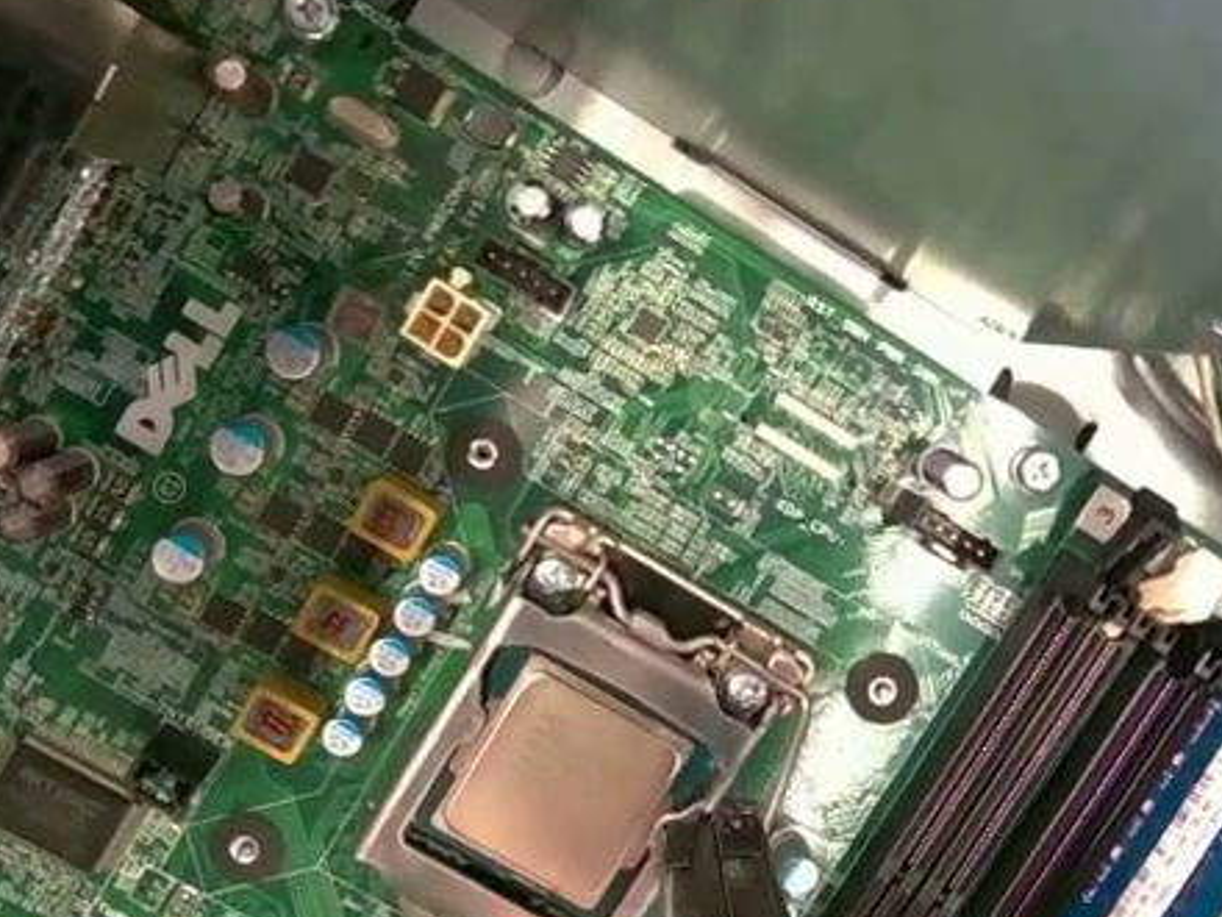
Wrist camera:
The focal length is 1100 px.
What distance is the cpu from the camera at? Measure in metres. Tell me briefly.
Close to 0.173 m.
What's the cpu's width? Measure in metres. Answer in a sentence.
I'd put it at 0.031 m.
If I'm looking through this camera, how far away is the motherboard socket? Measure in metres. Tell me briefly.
About 0.172 m.
